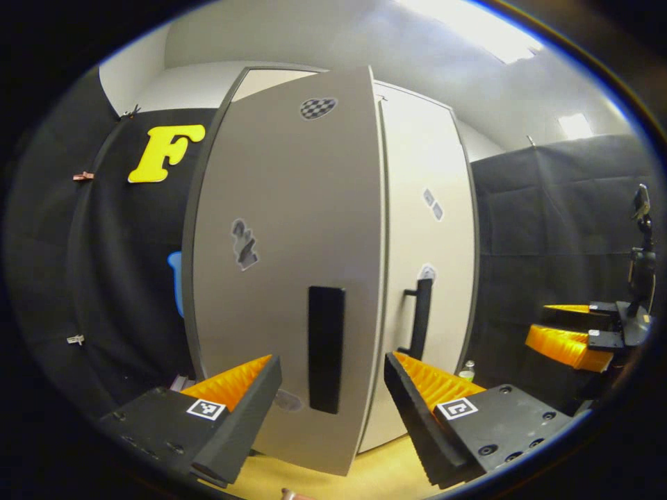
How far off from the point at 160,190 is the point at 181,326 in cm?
59.2

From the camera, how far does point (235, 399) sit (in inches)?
3.07

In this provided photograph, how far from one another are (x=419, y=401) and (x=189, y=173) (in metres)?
0.951

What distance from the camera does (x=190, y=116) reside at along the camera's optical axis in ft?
2.161

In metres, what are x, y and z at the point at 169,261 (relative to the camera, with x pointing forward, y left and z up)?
(0.645, 0.596, -0.043)

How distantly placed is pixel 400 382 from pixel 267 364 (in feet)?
0.284

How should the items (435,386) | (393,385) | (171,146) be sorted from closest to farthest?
(435,386) → (393,385) → (171,146)

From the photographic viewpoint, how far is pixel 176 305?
0.647 meters

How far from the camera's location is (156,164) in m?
0.609

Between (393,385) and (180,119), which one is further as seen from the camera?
(180,119)

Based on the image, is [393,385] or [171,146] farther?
[171,146]

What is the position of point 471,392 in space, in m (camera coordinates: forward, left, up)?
(0.071, -0.068, -0.079)

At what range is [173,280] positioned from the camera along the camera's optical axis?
64.9 centimetres

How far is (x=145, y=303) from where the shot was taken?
1.868 ft

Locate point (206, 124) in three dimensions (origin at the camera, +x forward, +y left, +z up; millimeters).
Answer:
(701, 553, 625)

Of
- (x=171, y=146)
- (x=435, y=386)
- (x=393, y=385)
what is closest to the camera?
(x=435, y=386)

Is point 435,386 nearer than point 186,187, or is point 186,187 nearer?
point 435,386

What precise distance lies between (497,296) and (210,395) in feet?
3.485

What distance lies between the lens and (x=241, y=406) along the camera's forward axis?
0.228ft

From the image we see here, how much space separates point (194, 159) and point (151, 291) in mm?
597

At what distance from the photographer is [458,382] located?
8.4 centimetres

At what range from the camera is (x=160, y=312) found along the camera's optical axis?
1.981ft

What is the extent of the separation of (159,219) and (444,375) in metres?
0.907
